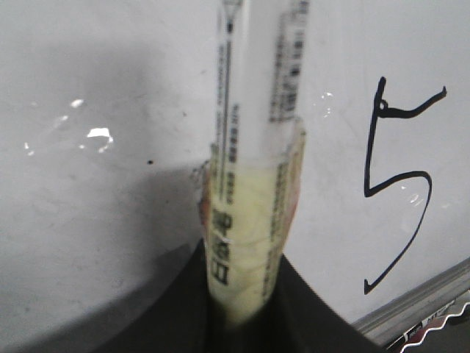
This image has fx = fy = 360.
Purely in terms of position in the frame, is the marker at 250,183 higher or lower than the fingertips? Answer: Higher
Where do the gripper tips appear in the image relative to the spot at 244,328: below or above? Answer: Above
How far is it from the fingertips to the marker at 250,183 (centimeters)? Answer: About 5.8 cm
